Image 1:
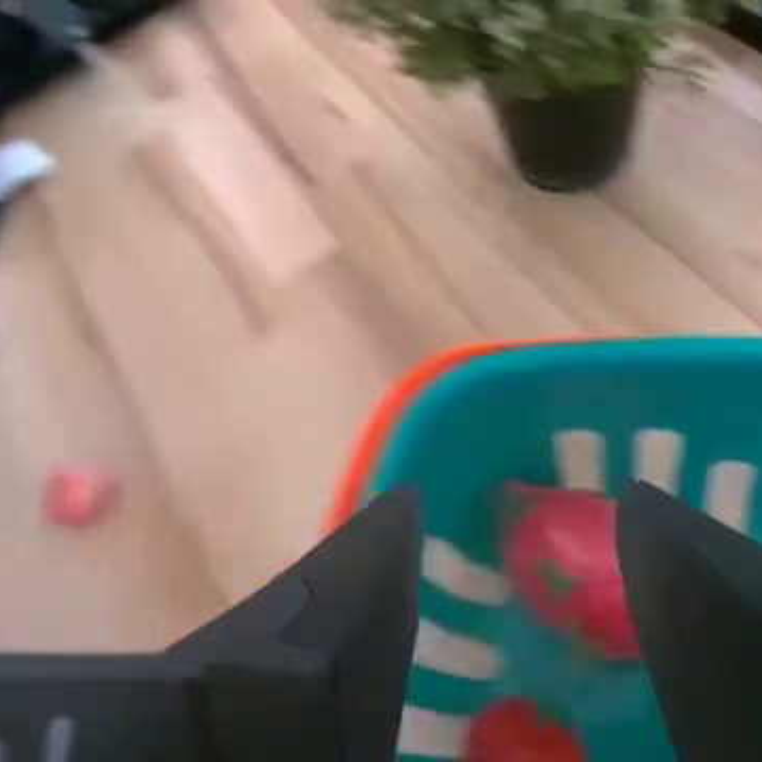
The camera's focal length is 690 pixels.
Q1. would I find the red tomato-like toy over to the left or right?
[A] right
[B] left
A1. [A]

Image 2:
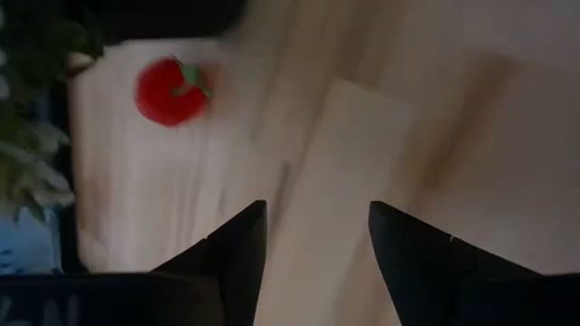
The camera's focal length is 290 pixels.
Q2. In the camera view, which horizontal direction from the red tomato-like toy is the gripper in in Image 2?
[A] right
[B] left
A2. [A]

